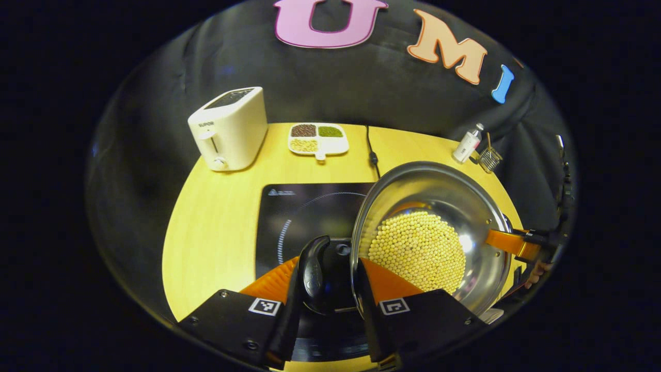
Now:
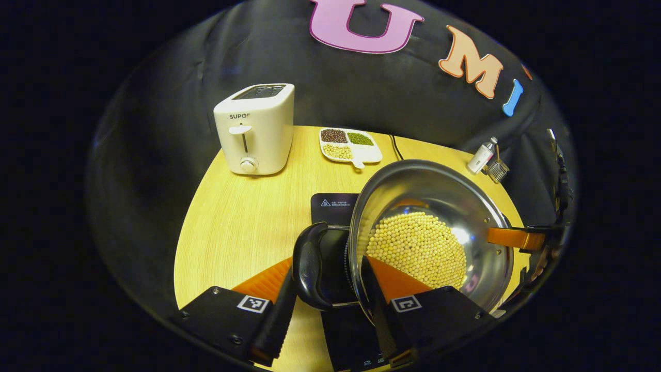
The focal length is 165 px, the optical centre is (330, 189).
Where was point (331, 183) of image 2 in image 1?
[293, 174]
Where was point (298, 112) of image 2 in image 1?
[273, 111]
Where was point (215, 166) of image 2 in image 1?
[199, 164]
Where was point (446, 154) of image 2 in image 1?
[430, 143]
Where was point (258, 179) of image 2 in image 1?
[232, 174]
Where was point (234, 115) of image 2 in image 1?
[201, 124]
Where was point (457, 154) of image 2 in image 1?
[442, 142]
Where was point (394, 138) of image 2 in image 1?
[369, 129]
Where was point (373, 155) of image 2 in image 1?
[340, 147]
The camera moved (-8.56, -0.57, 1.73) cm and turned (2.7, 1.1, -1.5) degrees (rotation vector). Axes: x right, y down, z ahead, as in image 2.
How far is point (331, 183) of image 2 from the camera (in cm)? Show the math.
In image 1: (293, 174)
Lens distortion: small
With the camera's turn undone = (293, 174) rotated by (-2.7, -1.1, 1.5) degrees = (290, 181)
Shift in x = 290 − 331 = -41 px
Pixels from centre = 290 − 330 = -40 px
Depth = (focal length × move right − pixels from centre × move ahead) ÷ shift = (165 × (-8.56) − (-40) × 1.73) ÷ (-41) = (-1412.4 − (-69.2)) ÷ (-41) = -1343.2 ÷ (-41) = 32.8 cm
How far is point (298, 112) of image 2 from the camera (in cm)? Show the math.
In image 1: (273, 111)
Lens distortion: too large to triangulate
Depth ≈ 42.6 cm
